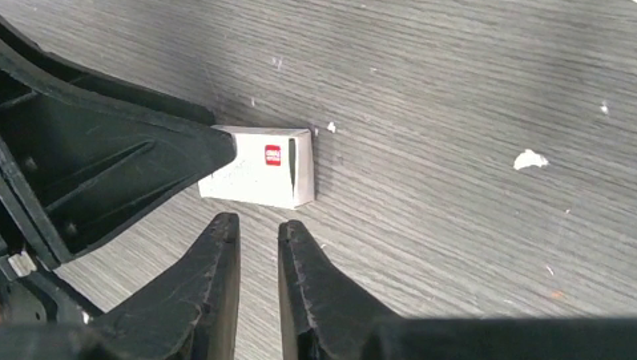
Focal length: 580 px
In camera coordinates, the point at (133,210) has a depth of 0.22 m.
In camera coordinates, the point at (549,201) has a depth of 0.19 m.
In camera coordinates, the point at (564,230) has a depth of 0.19 m.
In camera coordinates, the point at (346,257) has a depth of 0.24 m.
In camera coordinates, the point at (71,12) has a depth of 0.31 m.
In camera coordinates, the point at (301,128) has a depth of 0.24 m.
